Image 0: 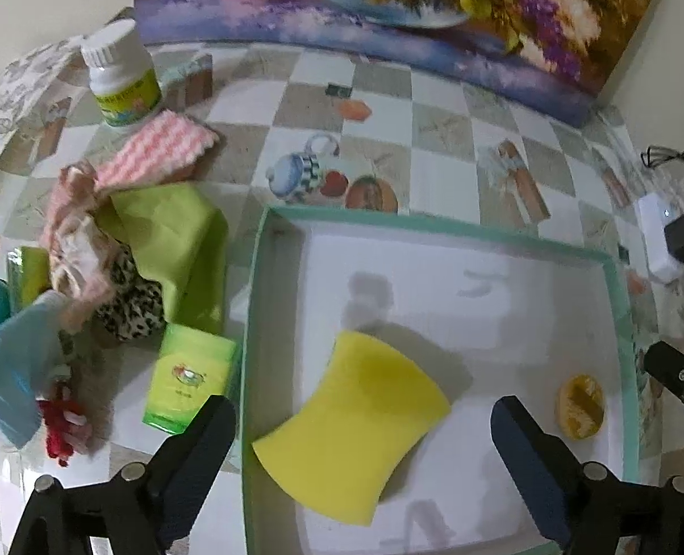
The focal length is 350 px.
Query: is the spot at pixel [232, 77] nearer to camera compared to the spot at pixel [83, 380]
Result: no
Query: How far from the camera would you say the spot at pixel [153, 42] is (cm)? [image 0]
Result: Roughly 32.2 cm.
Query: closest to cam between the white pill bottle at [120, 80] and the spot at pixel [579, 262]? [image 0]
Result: the white pill bottle at [120, 80]
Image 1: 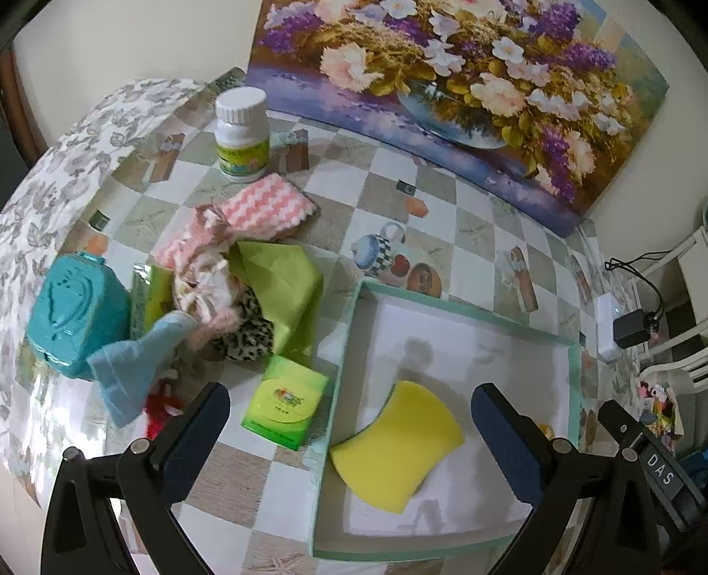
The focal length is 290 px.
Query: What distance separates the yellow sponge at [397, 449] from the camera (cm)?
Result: It's 18.7 cm away.
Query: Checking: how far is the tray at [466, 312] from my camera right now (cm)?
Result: 26.1 cm from the camera.
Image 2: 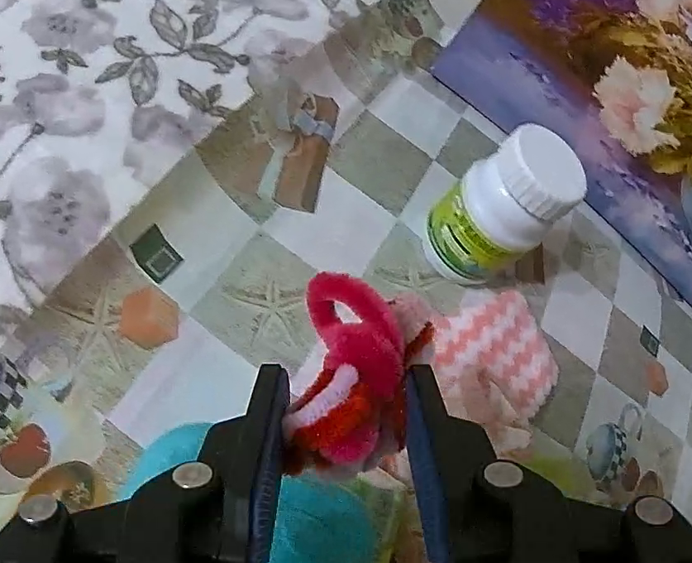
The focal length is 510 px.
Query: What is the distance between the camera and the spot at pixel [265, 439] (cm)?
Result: Depth: 9.1 cm.
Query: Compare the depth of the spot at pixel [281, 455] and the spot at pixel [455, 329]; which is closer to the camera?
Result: I'd say the spot at pixel [281, 455].
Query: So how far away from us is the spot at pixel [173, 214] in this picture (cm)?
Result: It's 25.0 cm away.
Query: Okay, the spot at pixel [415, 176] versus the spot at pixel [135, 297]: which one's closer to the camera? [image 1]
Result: The spot at pixel [135, 297] is closest.
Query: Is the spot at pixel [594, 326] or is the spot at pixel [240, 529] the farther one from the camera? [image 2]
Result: The spot at pixel [594, 326] is the farther one.
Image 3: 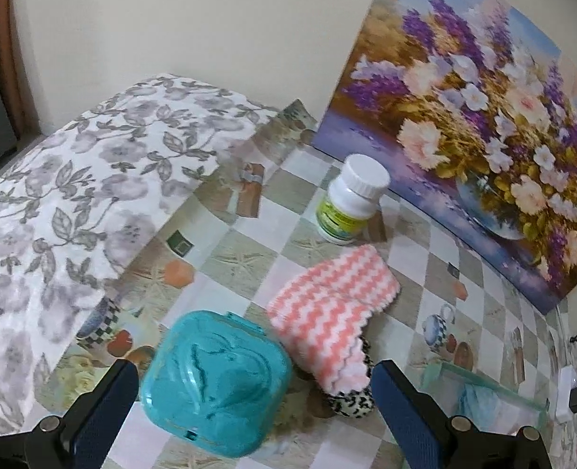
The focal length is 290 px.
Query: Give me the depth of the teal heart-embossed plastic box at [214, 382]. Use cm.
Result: Estimated at 14.8 cm.
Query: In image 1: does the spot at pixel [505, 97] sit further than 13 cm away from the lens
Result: yes
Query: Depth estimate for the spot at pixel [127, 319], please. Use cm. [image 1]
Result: Roughly 16.3 cm from the viewpoint.
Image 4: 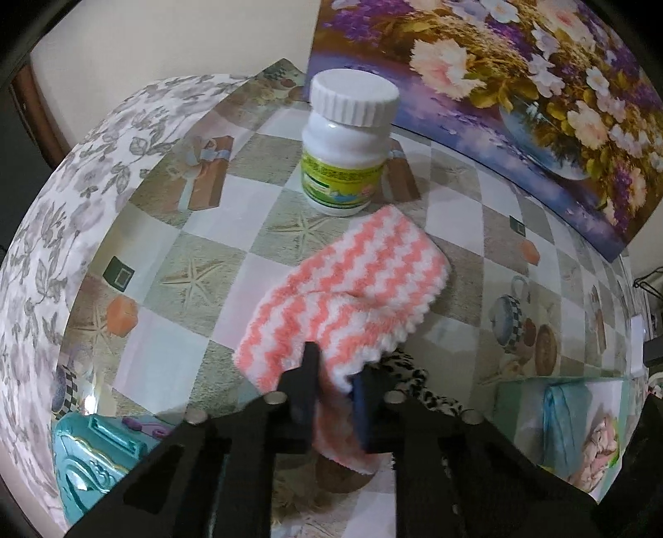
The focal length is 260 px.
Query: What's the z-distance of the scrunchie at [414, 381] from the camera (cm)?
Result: I'd say 13.2 cm.
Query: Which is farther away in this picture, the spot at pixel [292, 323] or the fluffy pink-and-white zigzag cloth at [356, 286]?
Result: The fluffy pink-and-white zigzag cloth at [356, 286] is more distant.
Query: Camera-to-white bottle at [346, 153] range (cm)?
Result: 13.4 cm, roughly.
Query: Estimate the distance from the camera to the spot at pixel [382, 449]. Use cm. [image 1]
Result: I'd estimate 18.4 cm.
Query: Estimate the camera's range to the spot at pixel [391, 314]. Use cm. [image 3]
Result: That's 31.5 cm.
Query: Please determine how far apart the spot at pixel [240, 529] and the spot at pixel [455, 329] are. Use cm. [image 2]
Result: Approximately 23.4 cm.
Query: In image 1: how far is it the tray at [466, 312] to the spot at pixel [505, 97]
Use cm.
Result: 30.2 cm or so.
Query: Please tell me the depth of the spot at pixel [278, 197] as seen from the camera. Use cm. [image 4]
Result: 19.6 cm or so.
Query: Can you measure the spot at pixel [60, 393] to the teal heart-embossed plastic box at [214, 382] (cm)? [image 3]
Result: Roughly 16.2 cm.
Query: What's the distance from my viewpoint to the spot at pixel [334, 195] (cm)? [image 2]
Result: I'd estimate 31.1 cm.
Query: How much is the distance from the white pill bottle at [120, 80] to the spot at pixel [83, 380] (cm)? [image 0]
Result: My estimate is 23.2 cm.
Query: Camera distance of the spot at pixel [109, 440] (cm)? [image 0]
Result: 17.3 cm, roughly.
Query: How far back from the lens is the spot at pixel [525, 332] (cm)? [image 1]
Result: It's 27.6 cm away.
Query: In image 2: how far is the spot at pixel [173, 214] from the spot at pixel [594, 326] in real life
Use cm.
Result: Estimated: 30.5 cm.
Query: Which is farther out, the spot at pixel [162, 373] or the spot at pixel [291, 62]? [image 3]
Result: That would be the spot at pixel [291, 62].
